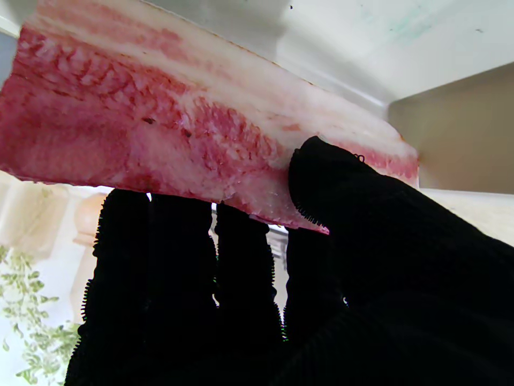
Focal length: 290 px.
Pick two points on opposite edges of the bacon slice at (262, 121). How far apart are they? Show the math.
Actual span ~ 15.0 cm
Edge pixels: (9, 77), (412, 148)
Apparent span = sqrt((412 - 9)**2 + (148 - 77)**2) = 409 px
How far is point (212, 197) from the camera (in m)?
0.09
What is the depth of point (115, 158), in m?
0.08
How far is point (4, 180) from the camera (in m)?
0.30
